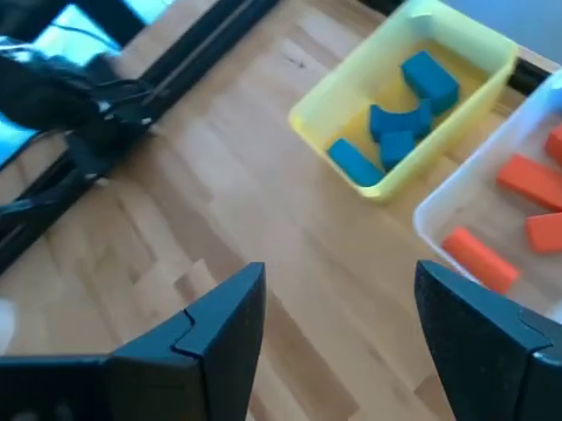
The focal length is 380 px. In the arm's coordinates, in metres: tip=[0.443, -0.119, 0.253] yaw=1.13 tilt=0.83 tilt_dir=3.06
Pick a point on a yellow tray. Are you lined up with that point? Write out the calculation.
Yellow tray: pixel (426, 27)
Spot straight below the gripper: (428, 342)
Error right in the picture: about 0.041 m
Error up in the picture: about 0.314 m
Picture right, in the arm's axes = (cos(yaw), sin(yaw)) = (cos(1.13), sin(1.13)) = (0.427, 0.904)
Picture up, in the arm's axes = (-sin(yaw), cos(yaw)) = (-0.904, 0.427)
Move = error right * picture right + error up * picture up = 0.041 * (0.427, 0.904) + 0.314 * (-0.904, 0.427) = (-0.266, 0.171) m
Goal = tip + move = (0.443, -0.119) + (-0.266, 0.171) = (0.177, 0.052) m
Length of the move = sqrt((-0.266)^2 + 0.171^2) = 0.316 m
Lined up (within 0.02 m)? 0.316 >= 0.02, so no
